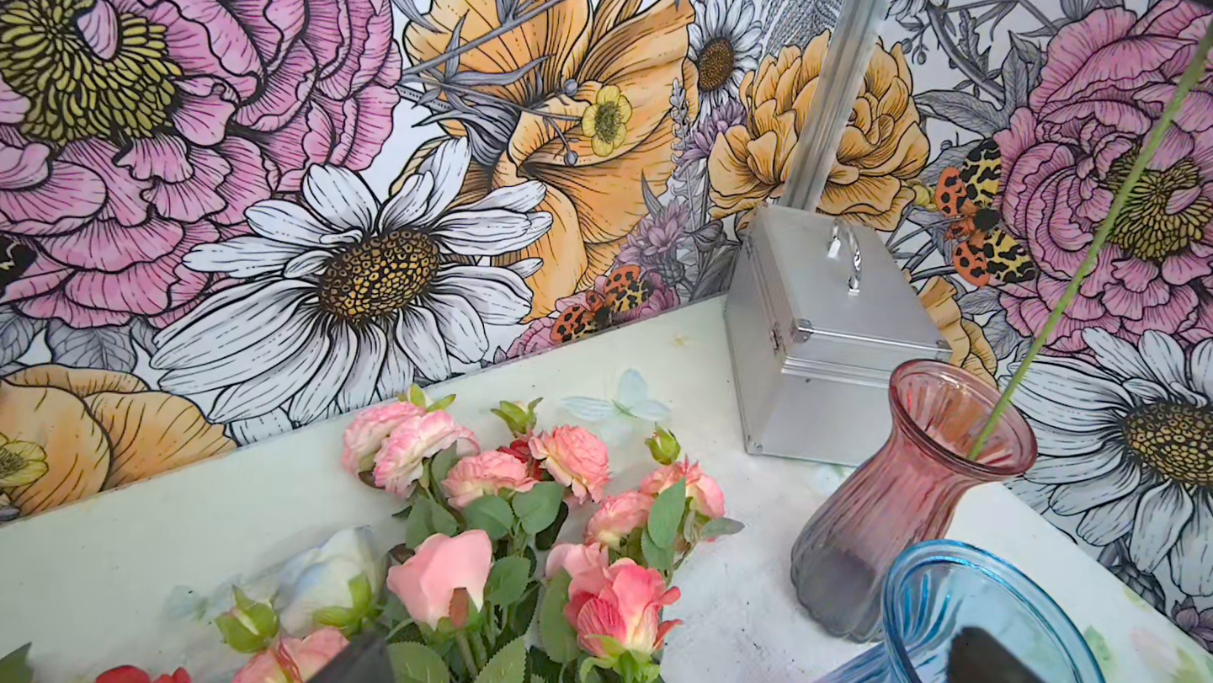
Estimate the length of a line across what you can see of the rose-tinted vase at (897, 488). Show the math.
Real size ≈ 22.6 cm
Edges: (798, 599), (992, 385)
Apparent size = √((992 - 798)² + (599 - 385)²) = 289 px
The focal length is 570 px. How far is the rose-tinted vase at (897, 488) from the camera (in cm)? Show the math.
Depth = focal length × real size / apparent size = 570 × 22.6 / 289 = 44.6 cm
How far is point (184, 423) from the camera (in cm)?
46.9
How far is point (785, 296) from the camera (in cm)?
55.6
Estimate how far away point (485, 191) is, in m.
0.53
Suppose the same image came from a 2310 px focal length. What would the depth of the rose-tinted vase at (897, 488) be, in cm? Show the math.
Depth = focal length × real size / apparent size = 2310 × 22.6 / 289 = 180.6 cm
